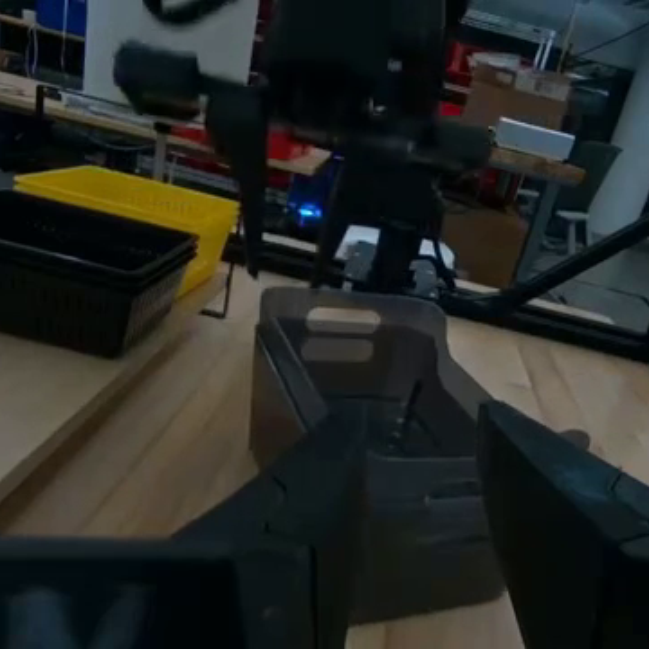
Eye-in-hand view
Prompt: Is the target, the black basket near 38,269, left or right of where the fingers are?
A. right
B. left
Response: B

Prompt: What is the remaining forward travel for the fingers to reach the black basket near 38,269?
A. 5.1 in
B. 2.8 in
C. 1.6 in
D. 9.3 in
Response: D

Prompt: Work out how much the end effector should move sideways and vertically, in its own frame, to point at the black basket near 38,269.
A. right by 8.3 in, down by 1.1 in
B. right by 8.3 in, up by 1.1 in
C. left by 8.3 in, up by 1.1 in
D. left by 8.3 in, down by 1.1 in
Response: D

